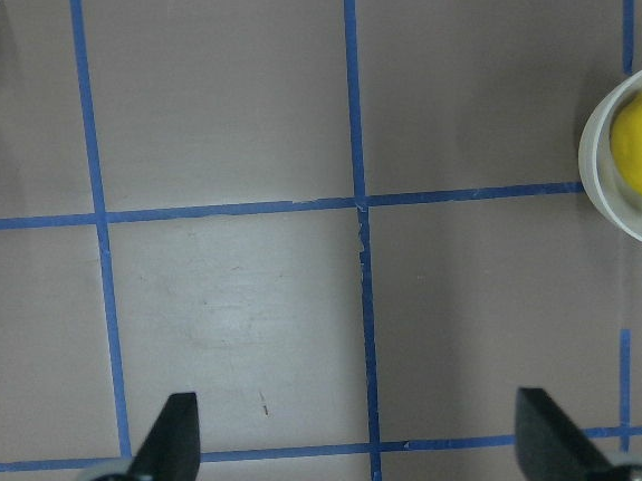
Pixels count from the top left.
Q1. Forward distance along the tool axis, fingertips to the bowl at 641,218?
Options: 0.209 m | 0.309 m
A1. 0.309 m

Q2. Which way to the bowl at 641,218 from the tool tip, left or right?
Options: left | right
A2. right

